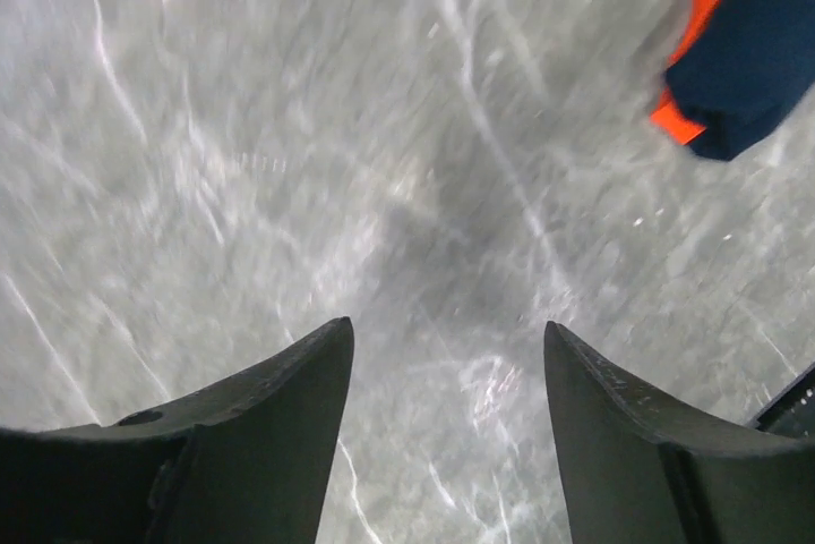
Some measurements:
Is the tool tip left of the navy cloth near 774,42?
A. No B. Yes
B
Along the approach direction, how far must the gripper still advance to reach the navy cloth near 774,42?
A. 0.096 m B. 0.053 m C. 0.029 m
A
